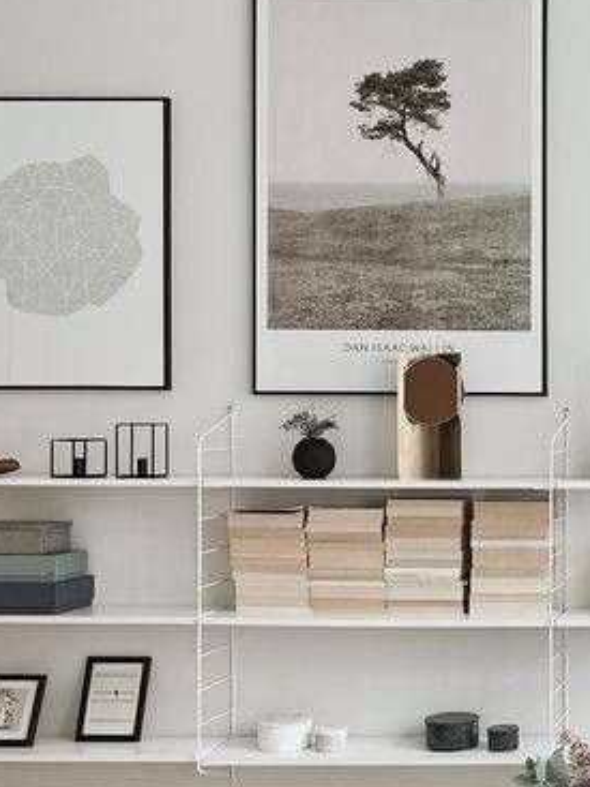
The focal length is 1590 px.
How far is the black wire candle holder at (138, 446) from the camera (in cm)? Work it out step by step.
Endpoints: (143, 421), (143, 479)
Real span ≈ 15.2 cm
Span in the image = 479 - 421 = 58 px
Distance from the camera = focal length * real span / span in the image = 1590 * 15.2 / 58 = 416.7 cm
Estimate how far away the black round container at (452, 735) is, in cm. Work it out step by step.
Endpoints: (423, 732), (480, 732)
Real span ≈ 14.1 cm
Span in the image = 480 - 423 = 57 px
Distance from the camera = focal length * real span / span in the image = 1590 * 14.1 / 57 = 393.3 cm
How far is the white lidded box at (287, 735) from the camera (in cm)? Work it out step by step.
Endpoints: (255, 735), (311, 735)
Real span ≈ 14.1 cm
Span in the image = 311 - 255 = 56 px
Distance from the camera = focal length * real span / span in the image = 1590 * 14.1 / 56 = 400.3 cm
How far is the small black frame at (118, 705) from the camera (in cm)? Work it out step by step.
Endpoints: (113, 655), (113, 743)
Real span ≈ 23.0 cm
Span in the image = 743 - 655 = 88 px
Distance from the camera = focal length * real span / span in the image = 1590 * 23.0 / 88 = 415.6 cm
